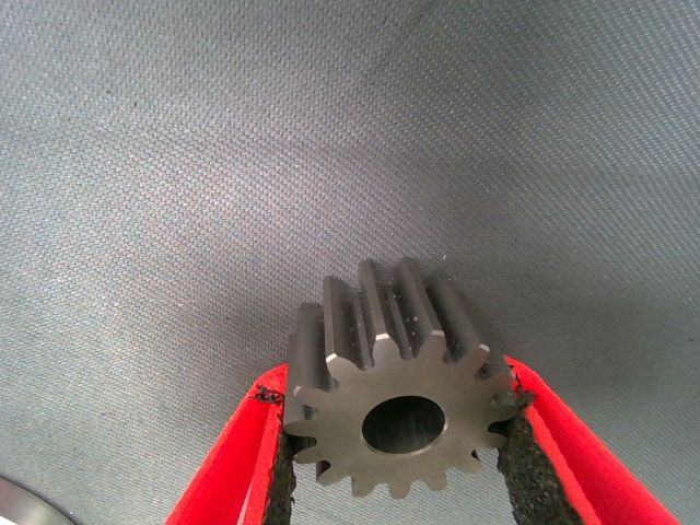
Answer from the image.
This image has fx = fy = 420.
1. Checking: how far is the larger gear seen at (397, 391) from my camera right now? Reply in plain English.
71 mm, roughly.
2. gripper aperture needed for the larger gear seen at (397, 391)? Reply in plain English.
The larger gear seen at (397, 391): about 38 mm.
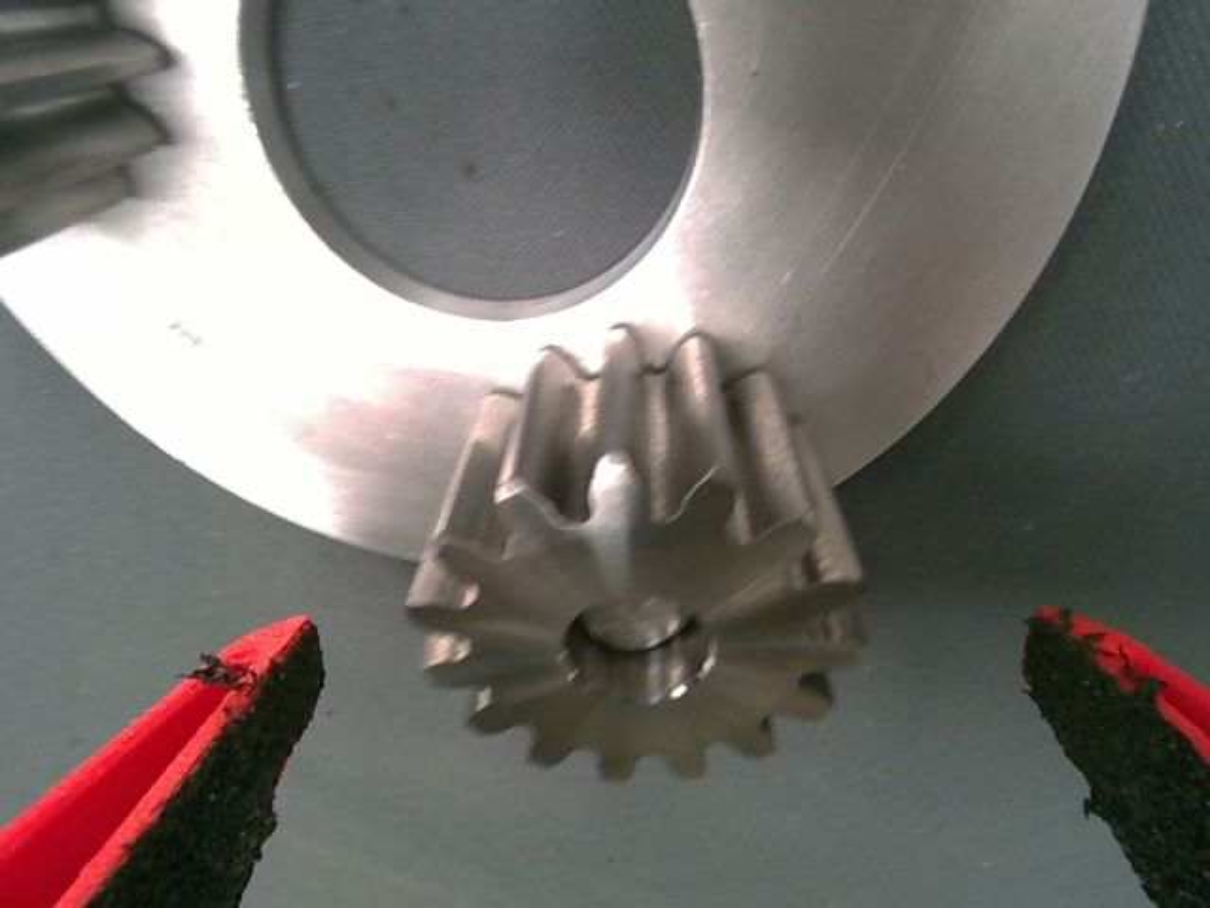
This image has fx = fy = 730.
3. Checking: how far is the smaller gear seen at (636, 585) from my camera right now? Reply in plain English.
76 mm, roughly.
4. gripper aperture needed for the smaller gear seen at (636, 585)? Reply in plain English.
The smaller gear seen at (636, 585): about 47 mm.
